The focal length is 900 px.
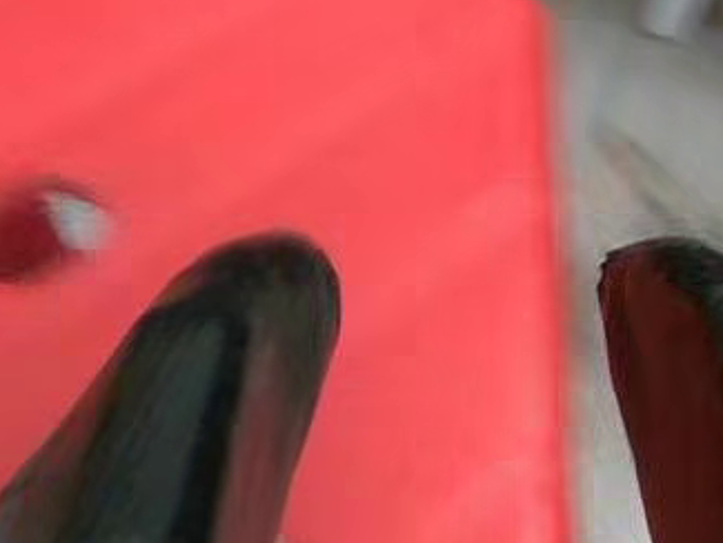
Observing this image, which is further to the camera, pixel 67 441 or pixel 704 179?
pixel 704 179

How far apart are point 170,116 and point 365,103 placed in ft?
0.171

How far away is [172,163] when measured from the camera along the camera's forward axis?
0.759ft

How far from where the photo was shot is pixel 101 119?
0.780 feet

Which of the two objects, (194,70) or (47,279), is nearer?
(47,279)

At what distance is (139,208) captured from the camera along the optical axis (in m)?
0.224

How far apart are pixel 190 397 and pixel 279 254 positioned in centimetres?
2.6

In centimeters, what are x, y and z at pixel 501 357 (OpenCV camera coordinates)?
(3.2, 2.0, 20.9)

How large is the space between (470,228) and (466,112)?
0.039 metres

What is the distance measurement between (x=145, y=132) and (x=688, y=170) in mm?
657

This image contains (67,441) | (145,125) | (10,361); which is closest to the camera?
(67,441)

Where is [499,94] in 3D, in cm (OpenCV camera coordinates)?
(3.9, -5.0, 25.2)

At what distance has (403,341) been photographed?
20.9cm

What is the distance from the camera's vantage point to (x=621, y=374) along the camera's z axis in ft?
0.323

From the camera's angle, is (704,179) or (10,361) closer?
(10,361)

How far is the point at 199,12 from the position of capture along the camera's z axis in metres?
0.260

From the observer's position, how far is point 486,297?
0.217m

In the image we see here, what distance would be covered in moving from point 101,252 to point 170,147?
34mm

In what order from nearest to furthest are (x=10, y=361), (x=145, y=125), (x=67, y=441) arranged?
(x=67, y=441) < (x=10, y=361) < (x=145, y=125)

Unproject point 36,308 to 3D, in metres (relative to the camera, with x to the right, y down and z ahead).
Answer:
(-0.073, 0.008, 0.209)

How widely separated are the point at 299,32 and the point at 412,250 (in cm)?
7.9

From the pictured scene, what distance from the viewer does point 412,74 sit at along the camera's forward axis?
253 mm

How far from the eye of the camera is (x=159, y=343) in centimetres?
6.9
